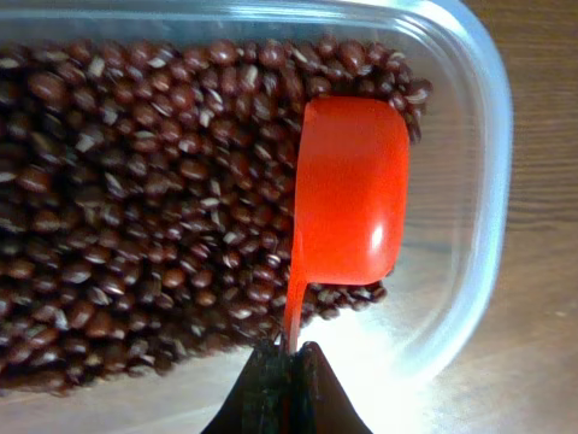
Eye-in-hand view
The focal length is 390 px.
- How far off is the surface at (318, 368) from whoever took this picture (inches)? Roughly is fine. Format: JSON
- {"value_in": 3}
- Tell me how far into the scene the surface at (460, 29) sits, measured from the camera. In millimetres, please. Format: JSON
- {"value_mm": 174}
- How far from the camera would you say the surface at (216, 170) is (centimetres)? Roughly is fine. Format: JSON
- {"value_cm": 12}
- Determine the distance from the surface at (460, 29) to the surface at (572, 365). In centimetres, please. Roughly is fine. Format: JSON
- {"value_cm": 25}
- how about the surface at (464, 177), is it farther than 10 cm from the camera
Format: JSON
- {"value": true}
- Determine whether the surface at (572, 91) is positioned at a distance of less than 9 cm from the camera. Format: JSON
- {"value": false}
